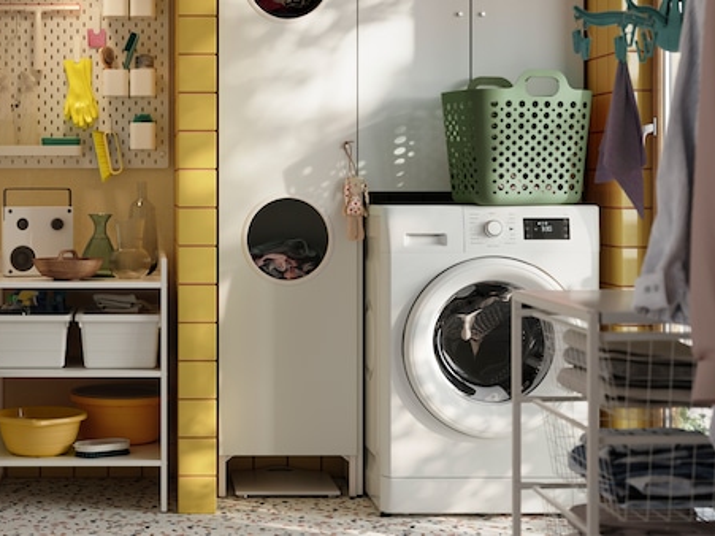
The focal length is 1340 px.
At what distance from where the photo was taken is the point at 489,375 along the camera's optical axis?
430 cm

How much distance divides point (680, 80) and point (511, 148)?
6.53 ft

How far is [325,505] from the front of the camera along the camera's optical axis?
4.49m

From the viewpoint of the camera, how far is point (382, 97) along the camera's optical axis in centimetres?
453

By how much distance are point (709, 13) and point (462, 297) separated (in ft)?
7.54

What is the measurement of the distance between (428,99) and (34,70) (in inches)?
57.4

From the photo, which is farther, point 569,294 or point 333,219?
point 333,219

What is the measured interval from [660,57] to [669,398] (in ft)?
6.23

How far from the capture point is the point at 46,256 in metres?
4.88

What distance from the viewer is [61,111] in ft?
16.2

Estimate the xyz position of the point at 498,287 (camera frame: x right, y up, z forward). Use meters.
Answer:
(0.45, -0.06, 4.31)

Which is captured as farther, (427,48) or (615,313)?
(427,48)

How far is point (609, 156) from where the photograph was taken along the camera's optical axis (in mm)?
3068

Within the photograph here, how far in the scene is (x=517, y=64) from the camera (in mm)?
4582

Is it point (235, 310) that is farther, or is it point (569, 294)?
point (235, 310)

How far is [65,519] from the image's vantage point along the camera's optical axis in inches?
169

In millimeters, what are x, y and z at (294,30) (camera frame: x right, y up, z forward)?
(-211, 791, 4490)

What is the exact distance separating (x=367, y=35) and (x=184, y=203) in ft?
2.73

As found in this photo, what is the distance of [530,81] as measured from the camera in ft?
15.3

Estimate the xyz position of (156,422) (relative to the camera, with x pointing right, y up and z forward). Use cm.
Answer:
(-69, -53, 466)

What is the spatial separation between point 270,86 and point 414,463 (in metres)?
1.33
